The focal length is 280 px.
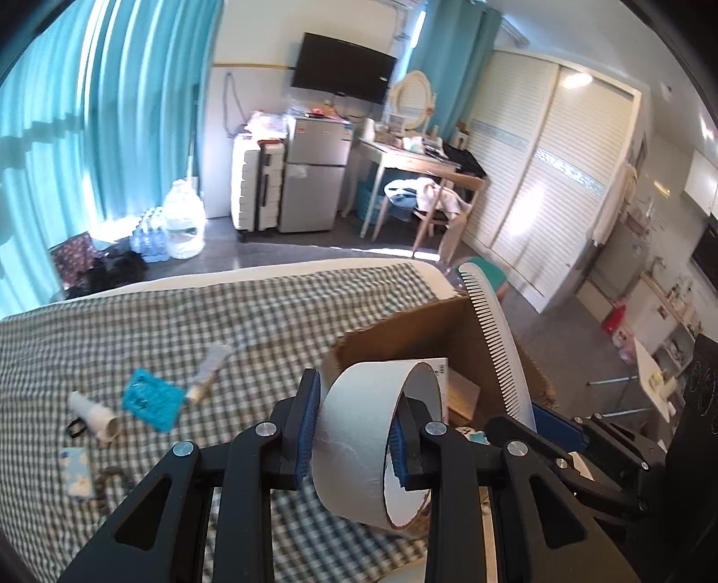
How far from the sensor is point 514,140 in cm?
168.3

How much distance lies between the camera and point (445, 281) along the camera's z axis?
2.336 ft

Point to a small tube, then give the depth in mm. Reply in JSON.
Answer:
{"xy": [209, 372], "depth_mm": 364}

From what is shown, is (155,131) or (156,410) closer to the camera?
(156,410)

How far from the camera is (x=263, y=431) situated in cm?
7.8

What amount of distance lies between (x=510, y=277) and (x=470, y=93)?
69.00 inches

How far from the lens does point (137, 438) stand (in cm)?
27.1

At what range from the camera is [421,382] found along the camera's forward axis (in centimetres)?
15.5

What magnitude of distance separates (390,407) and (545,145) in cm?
245.4

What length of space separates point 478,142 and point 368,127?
111.9 cm

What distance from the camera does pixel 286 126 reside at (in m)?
1.375

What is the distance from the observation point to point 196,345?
39.6cm

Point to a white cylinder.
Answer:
(92,413)

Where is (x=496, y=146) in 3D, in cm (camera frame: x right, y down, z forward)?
(129.7, -140.8, 185.8)

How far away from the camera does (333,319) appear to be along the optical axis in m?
0.487

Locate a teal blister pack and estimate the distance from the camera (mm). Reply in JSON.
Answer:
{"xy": [153, 399], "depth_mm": 310}

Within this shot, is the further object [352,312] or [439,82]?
[439,82]

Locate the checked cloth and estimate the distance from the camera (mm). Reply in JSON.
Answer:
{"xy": [148, 332], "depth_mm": 380}

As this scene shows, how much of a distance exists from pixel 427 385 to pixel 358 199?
7.085ft

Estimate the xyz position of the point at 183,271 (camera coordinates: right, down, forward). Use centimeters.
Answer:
(-92.5, -20.2, 135.0)

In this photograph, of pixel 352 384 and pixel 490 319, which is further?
pixel 490 319

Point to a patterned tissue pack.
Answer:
(76,471)
